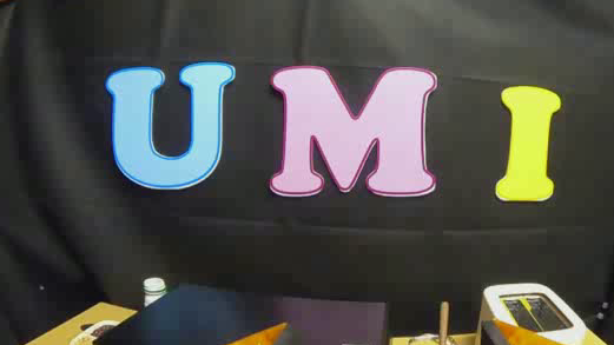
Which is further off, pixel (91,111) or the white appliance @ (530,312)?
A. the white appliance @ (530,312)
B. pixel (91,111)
B. pixel (91,111)
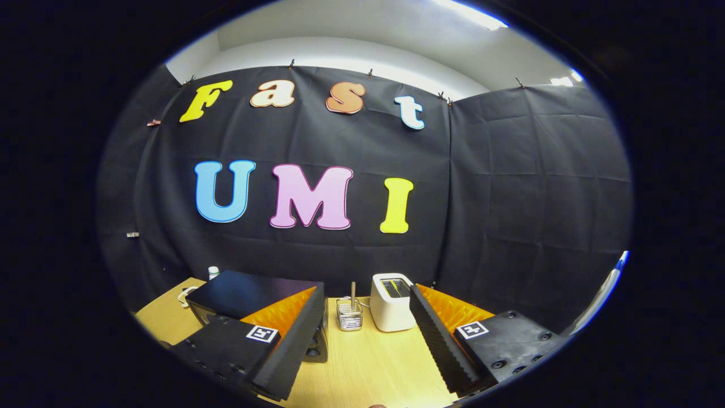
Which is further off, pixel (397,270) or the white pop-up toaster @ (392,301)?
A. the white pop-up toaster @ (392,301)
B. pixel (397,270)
B. pixel (397,270)
